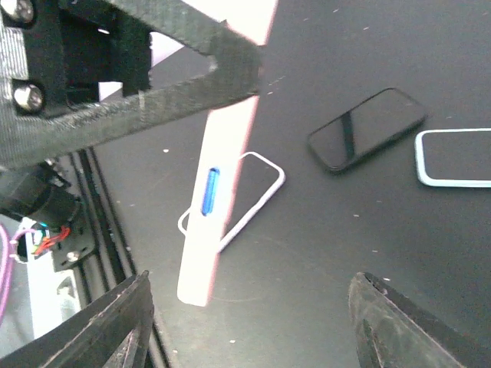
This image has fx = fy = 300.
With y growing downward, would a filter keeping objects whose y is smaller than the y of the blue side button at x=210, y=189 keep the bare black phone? Yes
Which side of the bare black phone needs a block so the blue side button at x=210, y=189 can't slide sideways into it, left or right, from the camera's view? Left
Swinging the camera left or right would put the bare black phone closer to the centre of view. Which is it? Right
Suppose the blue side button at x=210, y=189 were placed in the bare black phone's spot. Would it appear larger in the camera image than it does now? No
